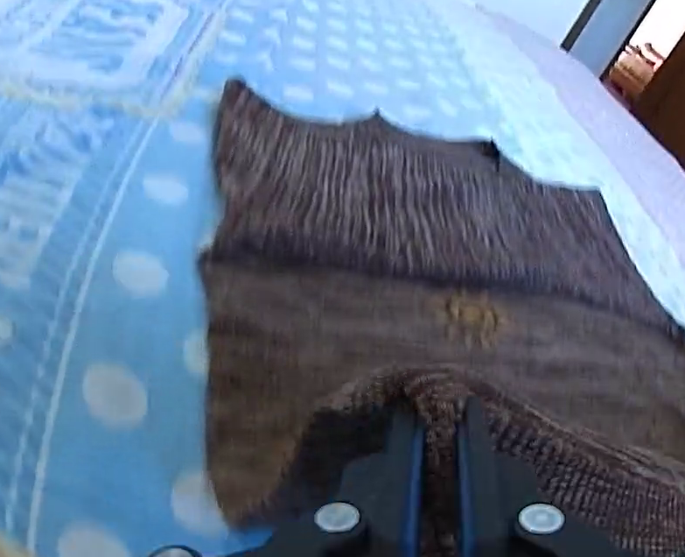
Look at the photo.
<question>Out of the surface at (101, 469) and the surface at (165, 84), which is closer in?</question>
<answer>the surface at (101, 469)</answer>
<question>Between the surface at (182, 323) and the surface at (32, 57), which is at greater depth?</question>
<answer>the surface at (32, 57)</answer>
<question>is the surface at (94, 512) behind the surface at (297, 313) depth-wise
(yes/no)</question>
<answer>no</answer>
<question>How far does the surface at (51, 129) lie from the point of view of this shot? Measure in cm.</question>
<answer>around 31.2 cm</answer>
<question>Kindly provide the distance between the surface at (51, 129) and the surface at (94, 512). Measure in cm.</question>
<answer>around 25.1 cm</answer>
